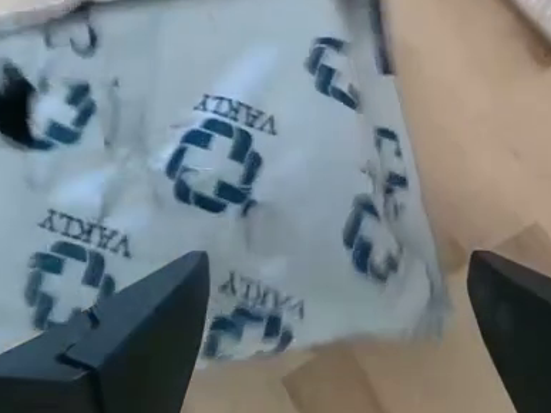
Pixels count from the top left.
Depth reading at pixel x=153, y=110? In m, please.
0.139
Assess if pixel x=147, y=362 is at a larger distance from the camera than pixel x=114, y=34.
no
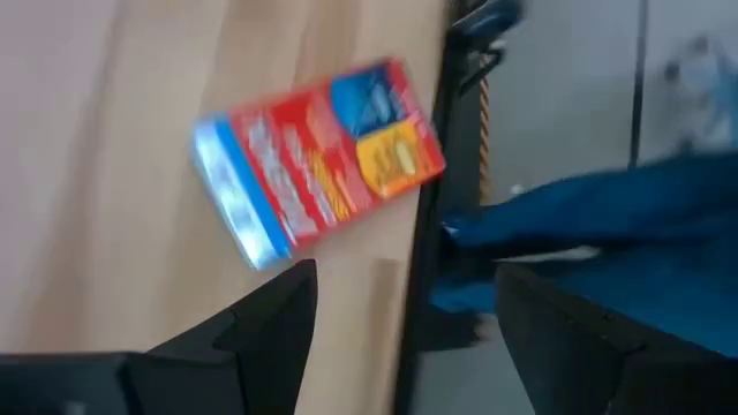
Depth reading at pixel x=218, y=114? In m, please.
0.189
Assess if pixel x=36, y=246 is at a larger distance from the camera than pixel x=415, y=167.
no
